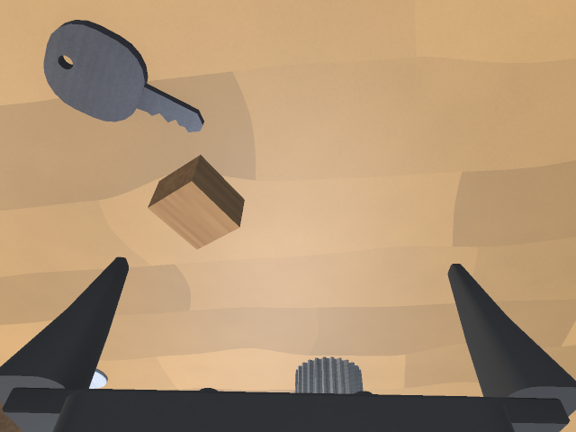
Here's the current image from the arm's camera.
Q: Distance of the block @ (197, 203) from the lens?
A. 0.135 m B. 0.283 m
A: A
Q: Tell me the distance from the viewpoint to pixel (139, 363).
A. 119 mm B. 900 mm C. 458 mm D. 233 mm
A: D
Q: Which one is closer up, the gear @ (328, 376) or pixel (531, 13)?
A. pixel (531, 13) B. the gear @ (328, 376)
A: A
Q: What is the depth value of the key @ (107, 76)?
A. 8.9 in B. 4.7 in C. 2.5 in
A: B
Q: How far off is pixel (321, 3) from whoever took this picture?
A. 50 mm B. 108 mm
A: B
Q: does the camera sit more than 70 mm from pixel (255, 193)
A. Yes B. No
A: A
